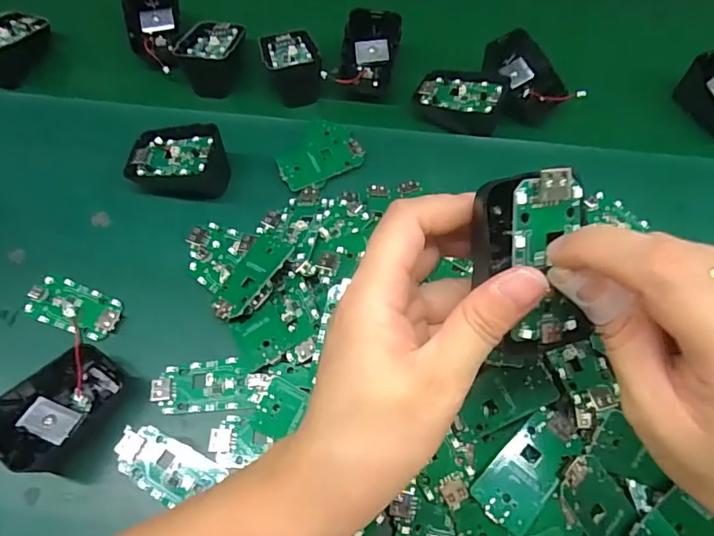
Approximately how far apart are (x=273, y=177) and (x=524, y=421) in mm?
233

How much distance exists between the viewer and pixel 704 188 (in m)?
0.373

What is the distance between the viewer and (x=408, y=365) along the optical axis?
6.77 inches

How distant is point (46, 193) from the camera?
14.83 inches

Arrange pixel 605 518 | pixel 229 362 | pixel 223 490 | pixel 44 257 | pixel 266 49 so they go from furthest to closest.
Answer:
pixel 266 49 → pixel 44 257 → pixel 229 362 → pixel 605 518 → pixel 223 490

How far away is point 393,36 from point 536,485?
348mm

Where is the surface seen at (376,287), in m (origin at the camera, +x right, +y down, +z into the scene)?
(0.007, 0.007, 0.180)

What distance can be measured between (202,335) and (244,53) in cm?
25.3

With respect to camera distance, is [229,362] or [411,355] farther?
[229,362]

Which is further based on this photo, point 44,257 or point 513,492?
point 44,257

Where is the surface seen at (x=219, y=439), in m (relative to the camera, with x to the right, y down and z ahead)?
(-0.080, 0.099, 0.292)

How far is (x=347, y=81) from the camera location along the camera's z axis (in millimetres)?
415

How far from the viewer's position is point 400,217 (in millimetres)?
186

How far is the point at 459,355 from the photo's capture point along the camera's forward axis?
0.576ft

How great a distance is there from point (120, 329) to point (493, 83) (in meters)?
0.319

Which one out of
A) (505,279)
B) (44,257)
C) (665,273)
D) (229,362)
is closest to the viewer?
(665,273)

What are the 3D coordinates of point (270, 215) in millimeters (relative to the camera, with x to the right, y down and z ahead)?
(-60, -37, 355)

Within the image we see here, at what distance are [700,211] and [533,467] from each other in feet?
0.798

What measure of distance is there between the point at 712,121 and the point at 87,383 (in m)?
0.490

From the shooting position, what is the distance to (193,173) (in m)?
0.342

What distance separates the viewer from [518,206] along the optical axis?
18.2 centimetres

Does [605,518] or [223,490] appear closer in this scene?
[223,490]

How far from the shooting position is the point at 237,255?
342 mm
